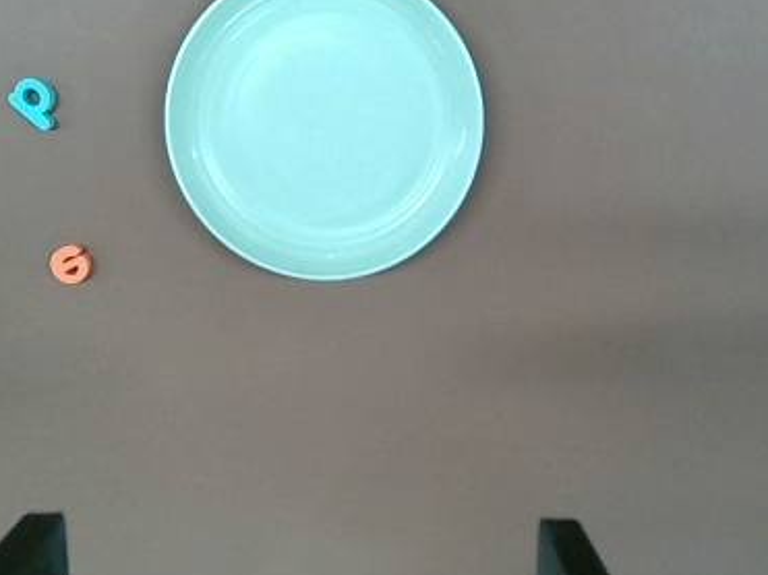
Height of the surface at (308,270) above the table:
1.9 cm.
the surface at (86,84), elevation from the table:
0.0 cm.
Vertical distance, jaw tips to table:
38.0 cm.
